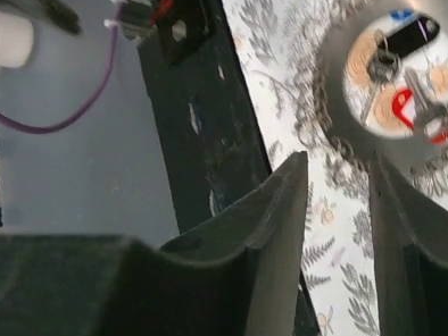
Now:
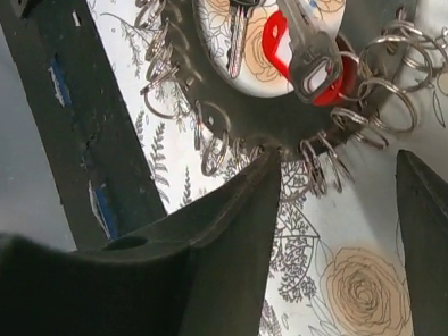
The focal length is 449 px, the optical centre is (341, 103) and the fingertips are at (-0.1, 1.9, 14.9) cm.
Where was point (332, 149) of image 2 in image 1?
[433, 172]
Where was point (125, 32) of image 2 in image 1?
[272, 85]
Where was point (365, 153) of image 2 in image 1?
out of view
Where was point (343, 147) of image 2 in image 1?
[441, 170]
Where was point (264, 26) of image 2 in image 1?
[393, 94]
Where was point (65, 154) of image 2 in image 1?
[188, 169]
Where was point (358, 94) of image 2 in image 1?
out of view
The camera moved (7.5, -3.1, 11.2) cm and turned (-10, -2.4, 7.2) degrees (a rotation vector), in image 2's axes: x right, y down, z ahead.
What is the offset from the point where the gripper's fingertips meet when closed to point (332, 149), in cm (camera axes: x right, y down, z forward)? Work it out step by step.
In image 1: (433, 172)
Lens distortion: small
Without the rotation = (433, 172) rotated by (10, 2.4, -7.2) degrees = (455, 80)
Shift in x = 455 − 332 = 123 px
Pixels from centre = 455 − 341 = 114 px
Depth = (focal length × move right − pixels from centre × move ahead) / shift = (449 × 7.5 − 114 × 11.2) / 123 = (3367.5 − 1276.8) / 123 = 2090.7 / 123 = 17.0 cm
Right of the camera = (x − centre x) × depth / focal length = (332 − 341) × 17.0 / 449 = -0.3 cm
Down from the camera = (y − centre y) × depth / focal length = (149 − 103) × 17.0 / 449 = 1.7 cm
Offset = (right, down, depth) − fingertips = (-0.3, 1.7, 17.0) − (-0.1, 1.9, 14.9) = (-0.2, -0.2, 2.1) cm
Would closing now pinch that exact spot? maybe
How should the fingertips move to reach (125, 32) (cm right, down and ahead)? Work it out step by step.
In image 1: (272, 85)
Lens distortion: small
Without the rotation = (272, 85) rotated by (10, 2.4, -7.2) degrees = (283, 14)
Shift in x = 283 − 125 = 158 px
Pixels from centre = 283 − 341 = -58 px
Depth = (focal length × move right − pixels from centre × move ahead) / shift = (449 × 7.5 − (-58) × 11.2) / 158 = (3367.5 − (-649.6)) / 158 = 4017.1 / 158 = 25.4 cm
Right of the camera = (x − centre x) × depth / focal length = (125 − 341) × 25.4 / 449 = -12.2 cm
Down from the camera = (y − centre y) × depth / focal length = (32 − 103) × 25.4 / 449 = -4.0 cm
Offset = (right, down, depth) − fingertips = (-12.2, -4.0, 25.4) − (-0.1, 1.9, 14.9) = (-12.1, -5.9, 10.5) cm
Would closing now pinch that exact spot? no
